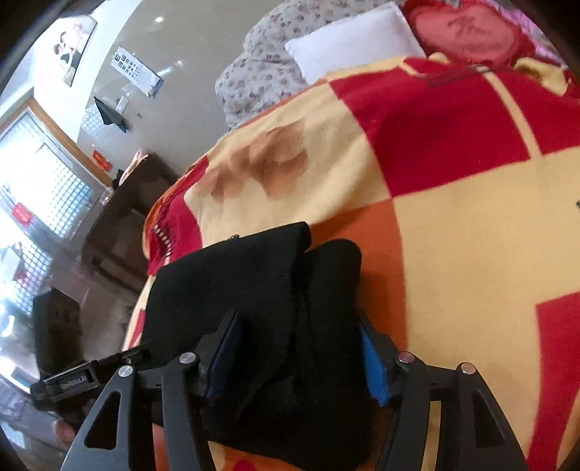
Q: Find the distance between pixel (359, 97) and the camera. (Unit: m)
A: Approximately 0.142 m.
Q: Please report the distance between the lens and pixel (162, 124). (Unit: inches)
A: Approximately 44.7 in.
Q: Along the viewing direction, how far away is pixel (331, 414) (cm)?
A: Approximately 8.1 cm.
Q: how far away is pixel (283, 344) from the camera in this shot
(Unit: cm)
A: Approximately 10.4 cm.
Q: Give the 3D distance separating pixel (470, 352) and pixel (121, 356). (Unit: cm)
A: Approximately 22.5 cm.
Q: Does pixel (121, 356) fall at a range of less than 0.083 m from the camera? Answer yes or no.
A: No.
